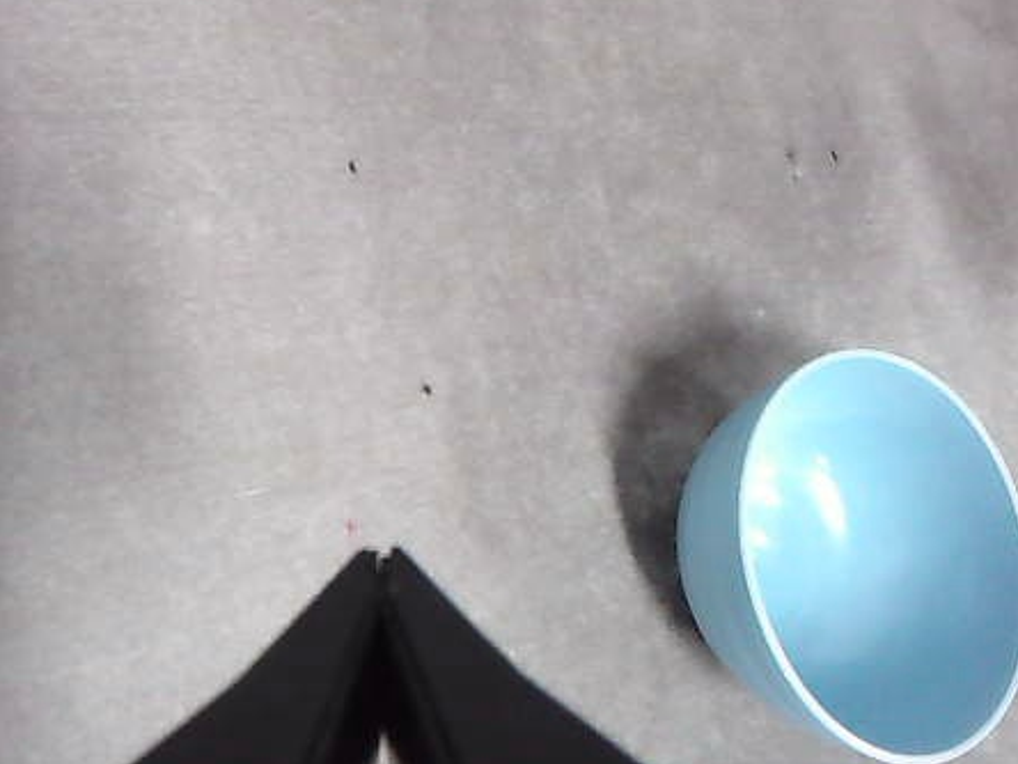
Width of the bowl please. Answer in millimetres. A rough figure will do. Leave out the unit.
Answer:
122
